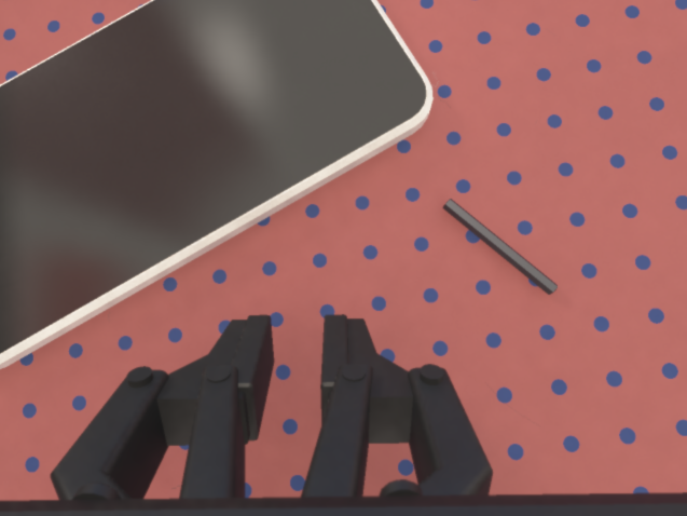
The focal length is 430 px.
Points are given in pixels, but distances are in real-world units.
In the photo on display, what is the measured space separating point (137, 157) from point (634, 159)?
14.4 cm

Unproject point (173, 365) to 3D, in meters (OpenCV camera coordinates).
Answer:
(-0.049, 0.031, 0.123)

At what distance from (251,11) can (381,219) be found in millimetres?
73

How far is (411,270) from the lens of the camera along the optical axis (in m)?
0.123

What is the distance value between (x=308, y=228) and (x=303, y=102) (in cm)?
3.6

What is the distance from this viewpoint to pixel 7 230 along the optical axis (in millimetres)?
122

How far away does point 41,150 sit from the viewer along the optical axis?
12.5 cm

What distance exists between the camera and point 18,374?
0.125 m

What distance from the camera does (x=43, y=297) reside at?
0.391 ft

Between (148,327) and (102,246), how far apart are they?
0.026 metres

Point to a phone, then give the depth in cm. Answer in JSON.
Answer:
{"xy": [181, 143], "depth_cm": 12.3}

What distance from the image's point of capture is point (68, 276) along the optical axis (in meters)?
0.120

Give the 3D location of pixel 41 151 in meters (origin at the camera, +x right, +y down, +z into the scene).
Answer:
(-0.088, -0.031, 0.125)

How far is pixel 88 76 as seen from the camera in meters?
0.127

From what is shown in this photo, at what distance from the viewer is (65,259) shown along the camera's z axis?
0.395ft
